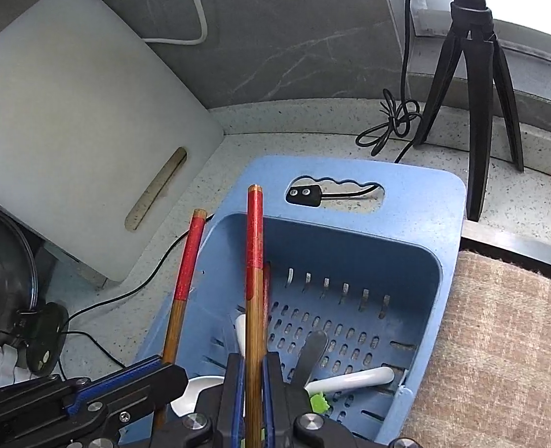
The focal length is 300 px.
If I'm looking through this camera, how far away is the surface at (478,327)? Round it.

16 centimeters.

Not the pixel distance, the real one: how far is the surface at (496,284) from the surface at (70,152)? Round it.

42 centimeters.

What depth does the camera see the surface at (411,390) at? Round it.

12 centimeters.

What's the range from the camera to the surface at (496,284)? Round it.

17 centimeters.

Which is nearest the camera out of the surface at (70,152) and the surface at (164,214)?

The surface at (70,152).

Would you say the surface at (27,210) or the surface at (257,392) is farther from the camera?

The surface at (27,210).

